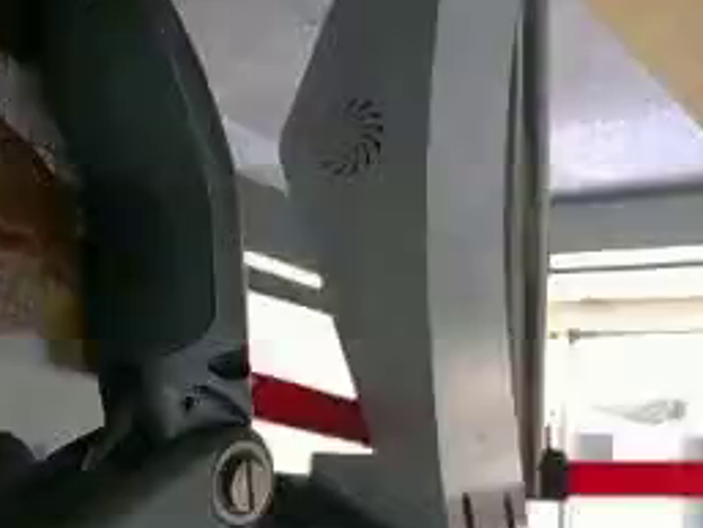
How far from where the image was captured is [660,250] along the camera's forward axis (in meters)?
3.176

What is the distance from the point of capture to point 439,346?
127.3cm

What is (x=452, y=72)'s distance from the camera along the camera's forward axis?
1331mm

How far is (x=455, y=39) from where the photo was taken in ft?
4.383

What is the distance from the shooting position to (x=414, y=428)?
1.241 m

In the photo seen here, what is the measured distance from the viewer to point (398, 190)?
4.257 feet

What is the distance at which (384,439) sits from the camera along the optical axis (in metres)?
1.252
